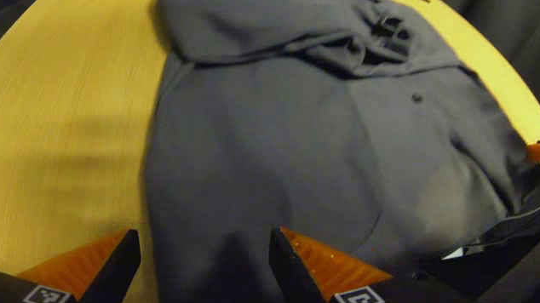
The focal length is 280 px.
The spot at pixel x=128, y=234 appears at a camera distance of 0.126 m.
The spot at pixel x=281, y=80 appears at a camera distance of 0.257 m.
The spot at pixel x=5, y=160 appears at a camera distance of 0.158 m.
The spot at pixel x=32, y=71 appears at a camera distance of 0.214 m.
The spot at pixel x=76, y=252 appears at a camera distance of 0.096 m.
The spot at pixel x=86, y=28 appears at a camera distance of 0.273 m.
